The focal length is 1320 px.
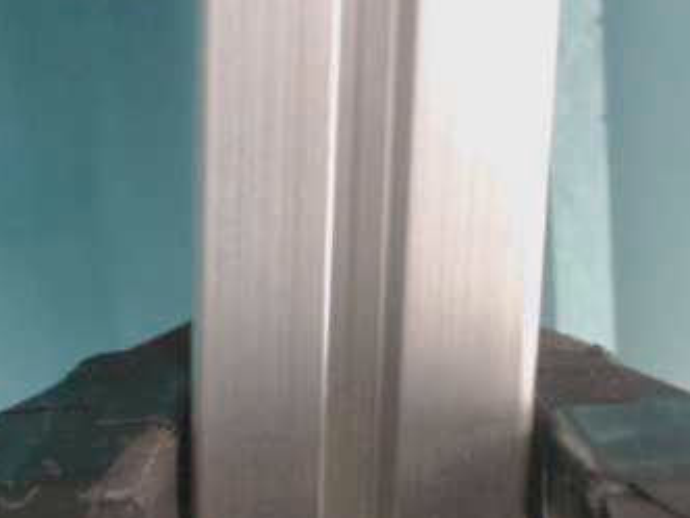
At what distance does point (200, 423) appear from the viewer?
11.3cm

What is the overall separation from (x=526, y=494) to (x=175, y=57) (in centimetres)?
18.3

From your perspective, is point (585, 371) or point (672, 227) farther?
point (672, 227)

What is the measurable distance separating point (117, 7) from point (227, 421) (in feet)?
0.600

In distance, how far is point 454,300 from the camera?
0.111 meters

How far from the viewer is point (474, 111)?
0.358 ft

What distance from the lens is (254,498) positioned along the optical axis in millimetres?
114

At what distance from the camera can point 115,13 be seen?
279 millimetres

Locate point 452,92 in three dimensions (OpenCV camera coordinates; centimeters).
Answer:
(0.9, -1.4, 10.9)

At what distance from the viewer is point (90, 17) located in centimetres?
28.0

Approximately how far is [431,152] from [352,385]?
0.87 inches

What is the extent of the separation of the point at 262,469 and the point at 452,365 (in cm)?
1.9

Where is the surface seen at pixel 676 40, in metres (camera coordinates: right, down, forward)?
(0.069, -0.046, 0.275)

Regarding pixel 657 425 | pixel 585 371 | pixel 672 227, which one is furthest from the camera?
pixel 672 227

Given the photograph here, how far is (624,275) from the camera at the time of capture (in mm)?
284

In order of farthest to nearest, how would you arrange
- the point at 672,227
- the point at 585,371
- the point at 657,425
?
the point at 672,227 > the point at 585,371 > the point at 657,425

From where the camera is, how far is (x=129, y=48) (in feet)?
0.919

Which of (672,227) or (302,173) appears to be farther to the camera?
(672,227)

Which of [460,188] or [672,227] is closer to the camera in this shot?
[460,188]

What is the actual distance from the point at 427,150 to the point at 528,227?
0.036 ft

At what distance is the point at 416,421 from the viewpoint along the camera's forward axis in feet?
0.370

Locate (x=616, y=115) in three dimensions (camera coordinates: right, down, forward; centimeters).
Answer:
(5.7, -3.0, 27.9)

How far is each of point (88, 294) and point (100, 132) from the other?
0.116ft
